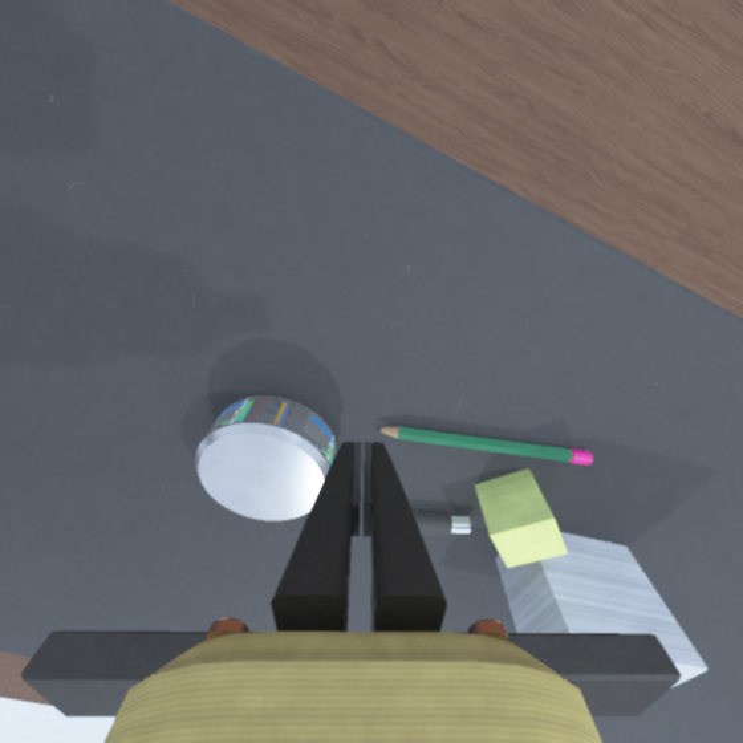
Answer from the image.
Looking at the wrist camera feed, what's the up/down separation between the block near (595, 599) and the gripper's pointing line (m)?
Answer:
Just 0.177 metres down.
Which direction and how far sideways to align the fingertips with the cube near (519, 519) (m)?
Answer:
Looks like 0.099 metres to the right.
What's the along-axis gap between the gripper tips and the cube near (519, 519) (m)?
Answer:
0.063 metres or so.
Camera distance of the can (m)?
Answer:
I'd say 0.191 metres.
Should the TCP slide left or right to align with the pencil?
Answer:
right
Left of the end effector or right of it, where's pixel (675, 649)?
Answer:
I'd say right.
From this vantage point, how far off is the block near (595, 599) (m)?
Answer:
Approximately 0.226 metres.
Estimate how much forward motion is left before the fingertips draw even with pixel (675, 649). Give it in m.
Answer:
Close to 0.022 metres.
